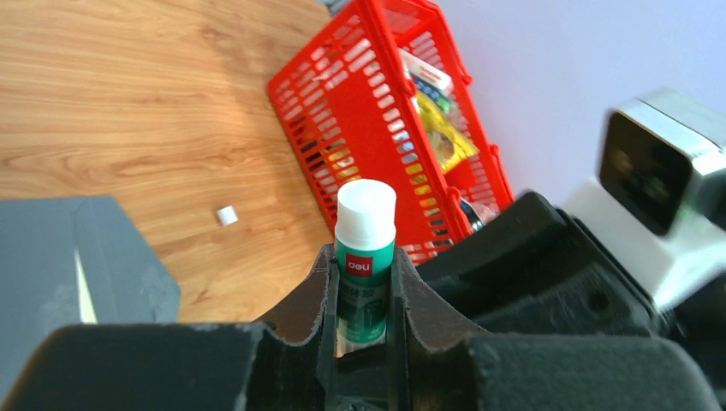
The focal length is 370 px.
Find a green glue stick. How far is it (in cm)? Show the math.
Position in the image: (365, 214)
Edge pixels: (339, 265), (389, 267)
Span in the image = sqrt((389 - 339)^2 + (267 - 265)^2) = 50 px
Physical span ≈ 1.6 cm
Distance = focal length * physical span / span in the image = 370 * 1.6 / 50 = 11.8 cm
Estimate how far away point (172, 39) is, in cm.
48.3
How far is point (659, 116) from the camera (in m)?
0.128
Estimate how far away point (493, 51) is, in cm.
73.1
